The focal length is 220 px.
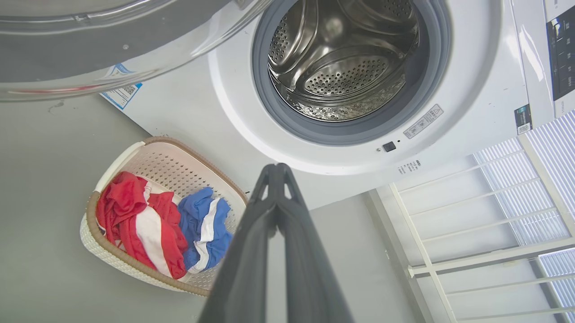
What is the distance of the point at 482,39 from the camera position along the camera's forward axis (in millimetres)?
328

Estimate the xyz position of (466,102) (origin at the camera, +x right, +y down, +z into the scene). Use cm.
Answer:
(33.8, -9.9, 39.4)

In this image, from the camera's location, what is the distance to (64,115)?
0.441 m

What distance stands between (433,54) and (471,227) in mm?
1851

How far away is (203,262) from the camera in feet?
1.444

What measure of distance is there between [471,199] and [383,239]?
70.3 cm

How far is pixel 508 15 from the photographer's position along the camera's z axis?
0.295 metres

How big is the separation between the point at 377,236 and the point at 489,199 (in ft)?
2.782

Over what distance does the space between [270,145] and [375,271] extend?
49.14 inches

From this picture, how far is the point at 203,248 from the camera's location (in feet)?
1.473

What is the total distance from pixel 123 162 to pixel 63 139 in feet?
0.630

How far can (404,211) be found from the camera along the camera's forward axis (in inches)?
72.67

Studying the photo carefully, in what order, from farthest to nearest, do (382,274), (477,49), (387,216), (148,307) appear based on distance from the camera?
(387,216)
(382,274)
(148,307)
(477,49)

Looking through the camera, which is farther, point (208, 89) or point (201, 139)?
point (201, 139)

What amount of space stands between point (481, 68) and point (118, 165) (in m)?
0.610

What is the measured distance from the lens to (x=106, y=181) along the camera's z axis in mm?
315

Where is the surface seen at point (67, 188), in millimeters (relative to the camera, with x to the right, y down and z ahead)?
(-408, 63, 398)

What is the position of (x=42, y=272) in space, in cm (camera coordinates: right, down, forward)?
(-39.0, 19.0, 33.0)

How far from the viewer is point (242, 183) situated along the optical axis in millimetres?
620

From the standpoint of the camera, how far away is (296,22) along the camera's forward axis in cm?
69.0

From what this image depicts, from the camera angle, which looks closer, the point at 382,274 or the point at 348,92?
the point at 348,92

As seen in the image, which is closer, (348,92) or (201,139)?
(201,139)

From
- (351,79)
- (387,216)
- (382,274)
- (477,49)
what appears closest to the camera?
(477,49)
